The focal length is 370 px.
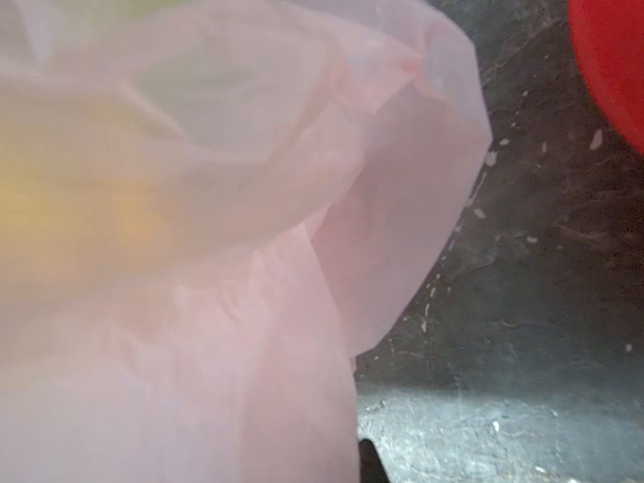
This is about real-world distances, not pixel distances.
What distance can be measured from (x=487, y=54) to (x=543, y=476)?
0.15 meters

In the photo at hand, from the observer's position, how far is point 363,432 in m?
0.16

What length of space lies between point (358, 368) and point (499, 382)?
0.06m

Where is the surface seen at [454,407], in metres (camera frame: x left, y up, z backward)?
(-0.053, -0.062, -0.146)

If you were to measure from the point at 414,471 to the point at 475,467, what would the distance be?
0.02 m

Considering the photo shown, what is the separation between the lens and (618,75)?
0.302 feet

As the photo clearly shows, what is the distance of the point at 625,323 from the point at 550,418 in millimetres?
43

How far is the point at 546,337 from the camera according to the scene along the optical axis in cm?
13.7

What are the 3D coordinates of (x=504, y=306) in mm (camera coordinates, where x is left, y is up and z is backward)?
(-71, -24, -141)

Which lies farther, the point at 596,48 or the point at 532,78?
the point at 532,78

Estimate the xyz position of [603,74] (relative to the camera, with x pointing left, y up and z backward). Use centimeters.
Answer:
(-7.1, 4.0, -9.0)

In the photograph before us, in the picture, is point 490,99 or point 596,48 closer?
point 596,48

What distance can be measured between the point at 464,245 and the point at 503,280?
0.02m

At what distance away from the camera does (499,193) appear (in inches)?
5.60

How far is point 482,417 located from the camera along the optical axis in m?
0.14

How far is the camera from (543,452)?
0.14 m

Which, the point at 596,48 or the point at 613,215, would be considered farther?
the point at 613,215

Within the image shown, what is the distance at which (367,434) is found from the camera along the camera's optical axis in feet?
0.51

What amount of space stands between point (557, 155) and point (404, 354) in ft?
0.31

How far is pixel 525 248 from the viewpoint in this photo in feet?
0.46

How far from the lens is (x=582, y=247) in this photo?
134mm
